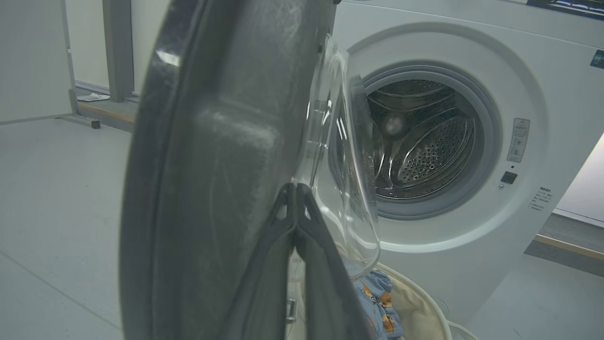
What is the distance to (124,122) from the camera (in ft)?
5.091

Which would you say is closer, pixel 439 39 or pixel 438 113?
pixel 439 39

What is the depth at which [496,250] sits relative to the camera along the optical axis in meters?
0.485

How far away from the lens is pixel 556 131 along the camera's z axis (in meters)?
0.388

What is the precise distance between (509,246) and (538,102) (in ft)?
0.964

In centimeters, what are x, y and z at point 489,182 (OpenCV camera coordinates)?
(38.4, 3.9, 46.5)

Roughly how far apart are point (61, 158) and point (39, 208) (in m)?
0.461

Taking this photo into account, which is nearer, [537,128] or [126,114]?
[537,128]

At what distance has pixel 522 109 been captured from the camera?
1.337 feet

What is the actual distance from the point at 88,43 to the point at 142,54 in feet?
1.550

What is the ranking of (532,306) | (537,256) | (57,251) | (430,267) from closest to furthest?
1. (430,267)
2. (57,251)
3. (532,306)
4. (537,256)

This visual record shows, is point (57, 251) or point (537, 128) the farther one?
point (57, 251)

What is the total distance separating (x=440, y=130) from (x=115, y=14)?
2.046 m

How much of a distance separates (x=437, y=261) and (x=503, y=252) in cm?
13.2

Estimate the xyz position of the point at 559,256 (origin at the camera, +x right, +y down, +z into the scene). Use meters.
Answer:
(1.242, 0.447, 1.045)

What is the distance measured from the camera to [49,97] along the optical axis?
1.331 meters

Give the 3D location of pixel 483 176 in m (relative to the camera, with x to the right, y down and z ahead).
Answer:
(0.370, 0.028, 0.463)

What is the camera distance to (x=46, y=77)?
4.194 ft

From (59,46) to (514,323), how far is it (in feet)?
7.964

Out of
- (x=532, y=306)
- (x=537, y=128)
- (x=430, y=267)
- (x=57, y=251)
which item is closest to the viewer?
(x=537, y=128)

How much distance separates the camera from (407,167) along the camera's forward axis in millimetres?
864

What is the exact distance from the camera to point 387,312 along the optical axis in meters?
0.498

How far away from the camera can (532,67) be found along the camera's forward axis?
1.222ft
